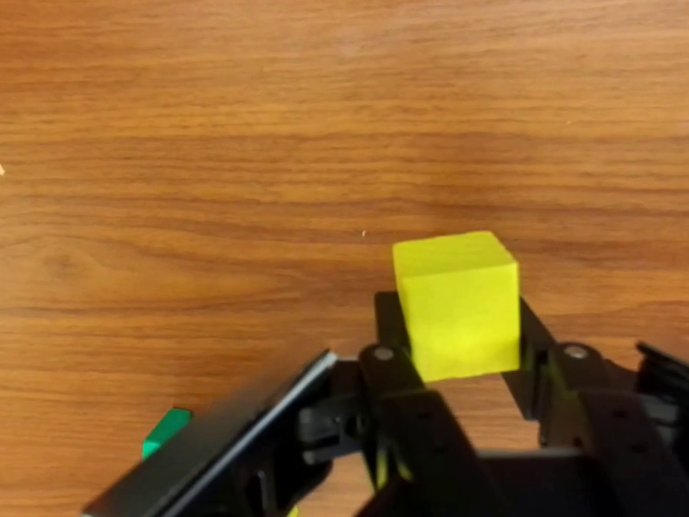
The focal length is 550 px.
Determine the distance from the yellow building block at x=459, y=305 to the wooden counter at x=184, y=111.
Somewhere around 0.157 meters.
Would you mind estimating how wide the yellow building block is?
0.031 meters, roughly.
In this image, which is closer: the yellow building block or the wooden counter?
The yellow building block sits closer.
